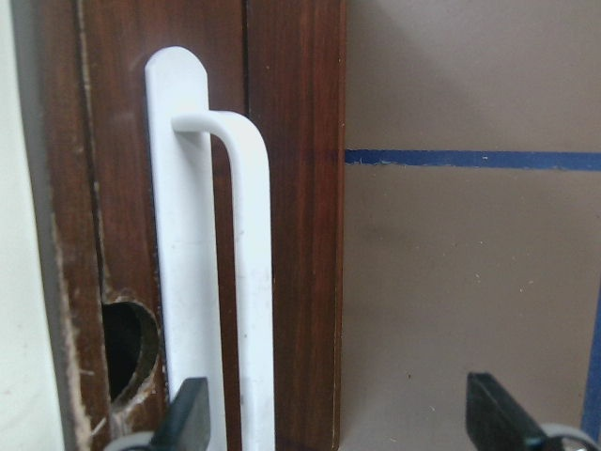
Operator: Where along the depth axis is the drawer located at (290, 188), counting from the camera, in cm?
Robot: 23.0 centimeters.
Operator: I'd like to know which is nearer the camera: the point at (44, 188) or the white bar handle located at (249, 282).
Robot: The point at (44, 188).
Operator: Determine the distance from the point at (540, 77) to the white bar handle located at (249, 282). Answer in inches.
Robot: 7.7 inches.
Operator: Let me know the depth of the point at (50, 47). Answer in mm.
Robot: 114 millimeters.
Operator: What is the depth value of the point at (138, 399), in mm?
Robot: 152 millimeters.
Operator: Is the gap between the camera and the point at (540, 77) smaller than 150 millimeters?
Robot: No.
